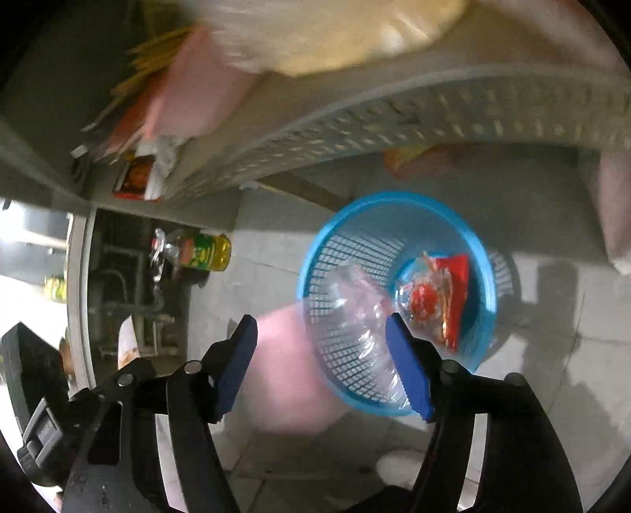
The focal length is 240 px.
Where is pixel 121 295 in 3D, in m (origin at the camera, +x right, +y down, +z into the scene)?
(-1.168, 0.208, 1.026)

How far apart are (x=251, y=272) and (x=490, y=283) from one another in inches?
30.95

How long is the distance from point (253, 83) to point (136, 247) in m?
1.297

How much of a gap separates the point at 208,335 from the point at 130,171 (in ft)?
2.799

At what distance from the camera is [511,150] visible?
1.054 ft

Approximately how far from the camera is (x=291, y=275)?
69.9cm

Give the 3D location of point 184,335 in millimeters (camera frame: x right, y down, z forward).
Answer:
(-909, 491, 1339)

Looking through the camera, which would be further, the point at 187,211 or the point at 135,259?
the point at 135,259

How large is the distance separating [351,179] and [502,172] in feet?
1.172

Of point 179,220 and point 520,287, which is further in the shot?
point 179,220

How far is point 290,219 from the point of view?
736 millimetres

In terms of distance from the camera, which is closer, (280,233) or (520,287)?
(520,287)

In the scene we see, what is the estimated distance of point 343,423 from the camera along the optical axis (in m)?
0.502

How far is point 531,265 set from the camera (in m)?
0.295

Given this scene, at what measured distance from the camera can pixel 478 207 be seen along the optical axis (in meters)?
0.370

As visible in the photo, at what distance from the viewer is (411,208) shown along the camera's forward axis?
10.73 inches

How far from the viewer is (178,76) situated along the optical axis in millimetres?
158

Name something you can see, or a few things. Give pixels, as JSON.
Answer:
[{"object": "red snack wrapper", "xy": [442, 296]}]
